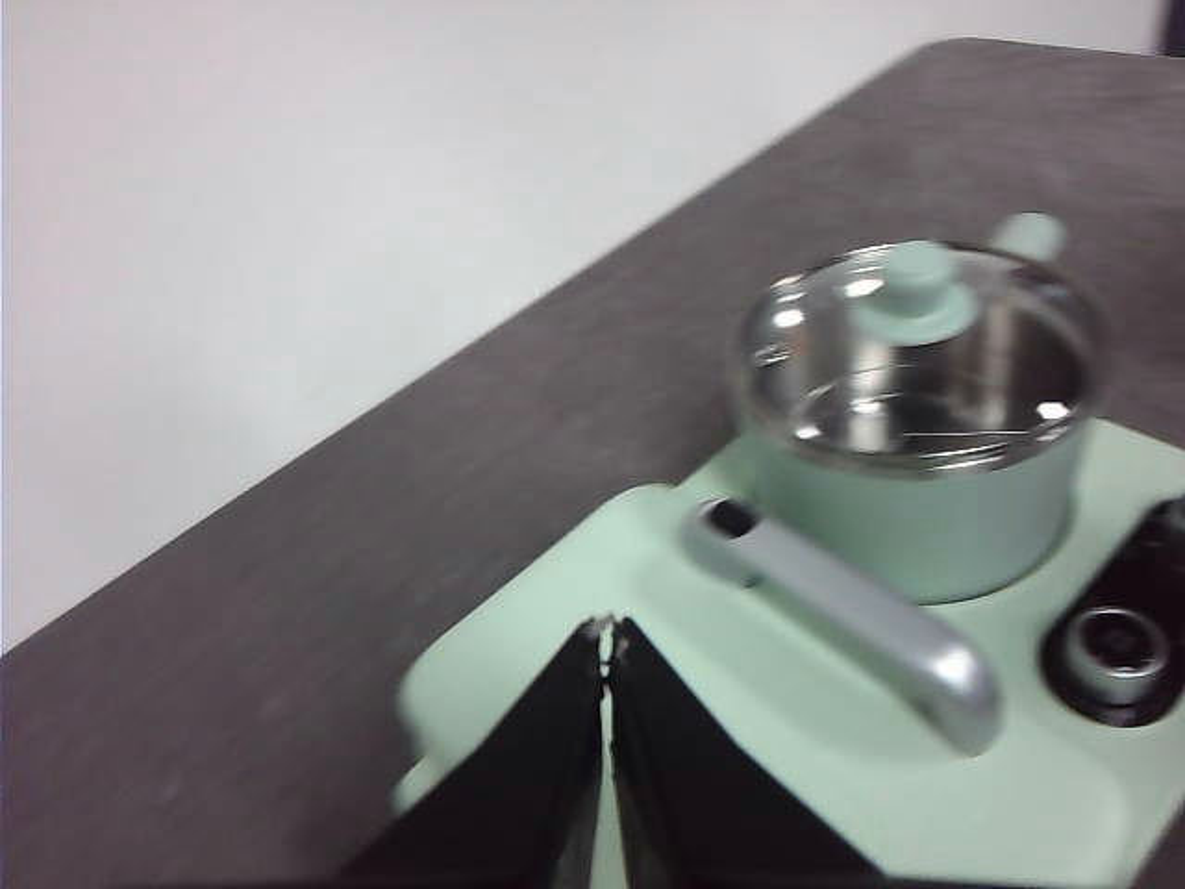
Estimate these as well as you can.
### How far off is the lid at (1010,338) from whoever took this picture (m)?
The camera is 0.416 metres from the lid at (1010,338).

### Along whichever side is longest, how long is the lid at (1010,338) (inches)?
It's 6.2 inches long.

